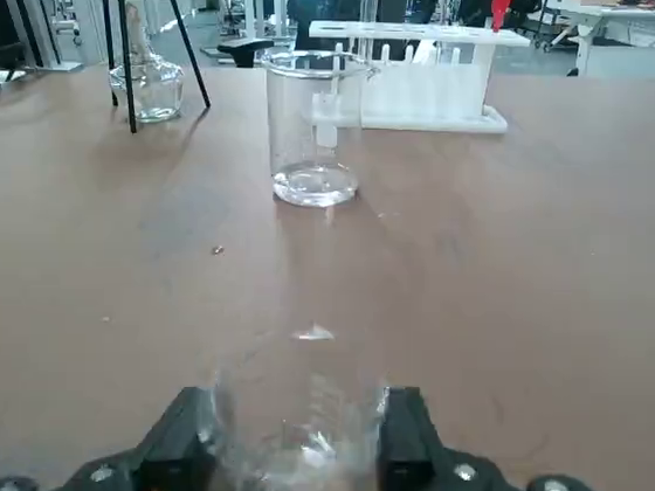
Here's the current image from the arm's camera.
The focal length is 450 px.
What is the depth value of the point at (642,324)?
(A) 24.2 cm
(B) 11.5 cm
A

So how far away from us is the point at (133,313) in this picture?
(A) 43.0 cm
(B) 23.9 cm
B

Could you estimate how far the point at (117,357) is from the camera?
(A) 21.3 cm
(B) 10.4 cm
A

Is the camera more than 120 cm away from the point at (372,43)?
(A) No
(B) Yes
A

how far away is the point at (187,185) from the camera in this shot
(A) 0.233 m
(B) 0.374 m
B

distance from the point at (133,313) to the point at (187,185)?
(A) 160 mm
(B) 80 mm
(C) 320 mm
A

